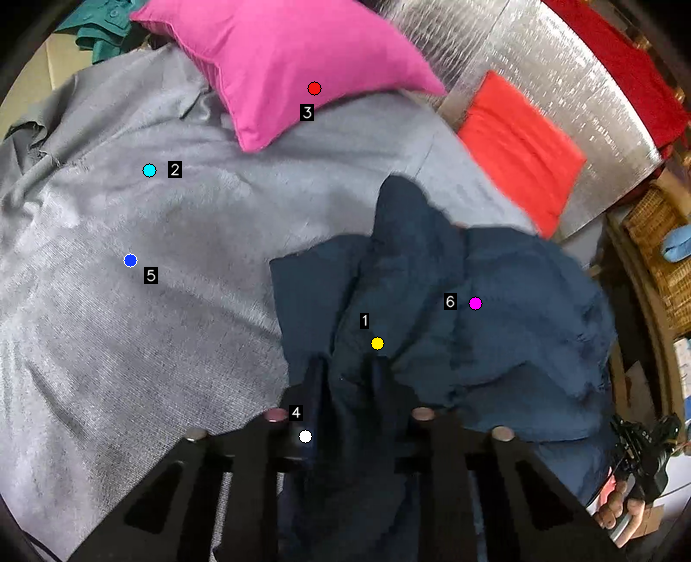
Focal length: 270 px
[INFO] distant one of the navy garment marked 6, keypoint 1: The navy garment marked 6
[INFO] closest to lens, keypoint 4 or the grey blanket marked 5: Keypoint 4
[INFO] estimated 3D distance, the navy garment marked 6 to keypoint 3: 239 mm
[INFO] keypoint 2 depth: 176 mm
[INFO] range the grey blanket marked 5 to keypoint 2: 104 mm
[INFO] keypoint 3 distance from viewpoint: 197 mm
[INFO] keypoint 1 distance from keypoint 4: 67 mm
